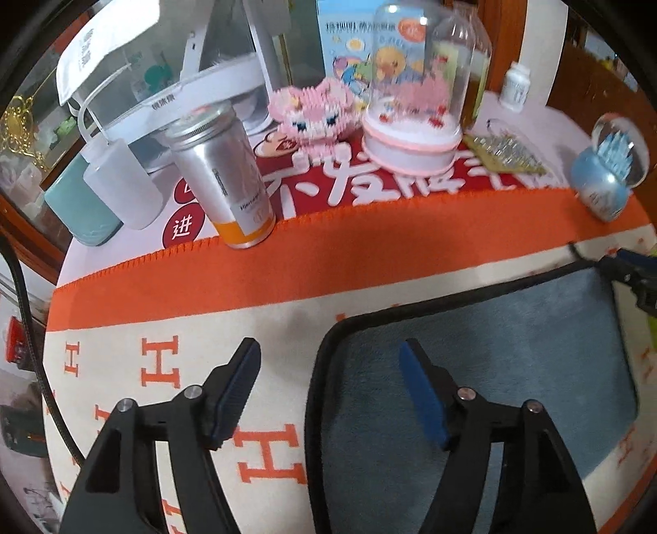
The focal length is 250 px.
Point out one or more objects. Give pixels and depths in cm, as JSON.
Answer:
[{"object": "white squeeze bottle", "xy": [123, 189], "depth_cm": 19.4}, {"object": "towel", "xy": [472, 370], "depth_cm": 13.4}]

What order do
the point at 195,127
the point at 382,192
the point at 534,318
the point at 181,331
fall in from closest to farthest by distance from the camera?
the point at 195,127
the point at 534,318
the point at 181,331
the point at 382,192

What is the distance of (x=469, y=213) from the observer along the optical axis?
0.655 ft

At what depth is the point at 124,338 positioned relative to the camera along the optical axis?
7.08 inches

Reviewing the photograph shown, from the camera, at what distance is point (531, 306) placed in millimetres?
144

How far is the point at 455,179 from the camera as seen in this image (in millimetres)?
222

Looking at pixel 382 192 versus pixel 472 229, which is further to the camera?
pixel 382 192

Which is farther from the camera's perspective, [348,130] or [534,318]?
[348,130]

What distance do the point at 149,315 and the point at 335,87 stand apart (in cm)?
27.1

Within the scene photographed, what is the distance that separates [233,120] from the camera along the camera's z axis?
0.421 feet

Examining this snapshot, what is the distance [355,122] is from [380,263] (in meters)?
0.153

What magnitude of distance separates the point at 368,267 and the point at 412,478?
149mm

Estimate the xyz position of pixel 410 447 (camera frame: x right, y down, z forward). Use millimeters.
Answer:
(48, 98, 117)

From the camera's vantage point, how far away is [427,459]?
0.112 metres

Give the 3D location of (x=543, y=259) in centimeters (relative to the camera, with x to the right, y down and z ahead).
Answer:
(20.1, -1.7, 17.1)

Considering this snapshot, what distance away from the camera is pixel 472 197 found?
20.8 centimetres

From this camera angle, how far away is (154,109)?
0.194 meters

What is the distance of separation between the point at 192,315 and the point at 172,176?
8.64 inches
